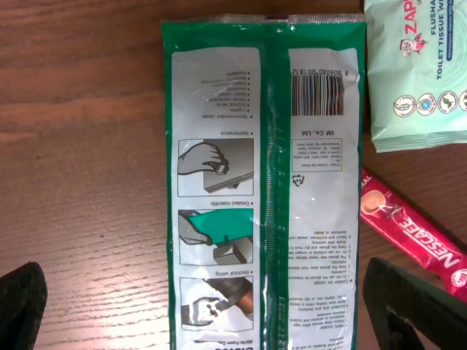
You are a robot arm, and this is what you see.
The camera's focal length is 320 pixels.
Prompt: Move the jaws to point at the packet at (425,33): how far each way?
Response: Move the gripper 0.15 meters right and 0.07 meters up.

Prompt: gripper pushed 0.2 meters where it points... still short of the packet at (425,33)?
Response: no

